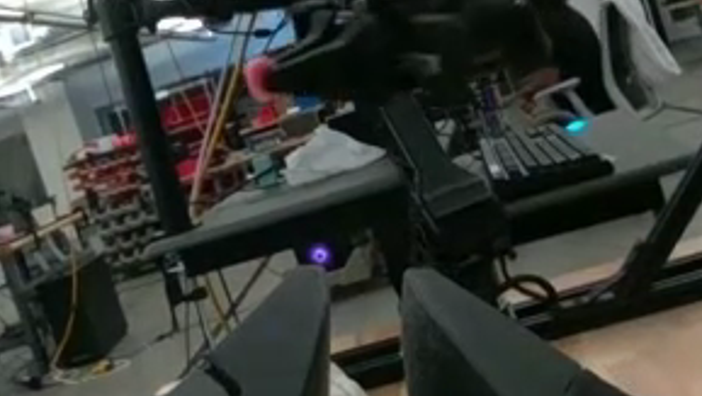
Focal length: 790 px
**I want to know how far the point at column 40, row 188 is from the camera.**
198.0 inches.

**closest to cam between the point at column 40, row 74 and the point at column 132, row 64?**
The point at column 132, row 64.

**Looking at this photo, what's the depth of the point at column 351, row 40?**
19.7 inches.

**How far off is the point at column 132, row 10 from whoever took this picture?**
42.8 inches.

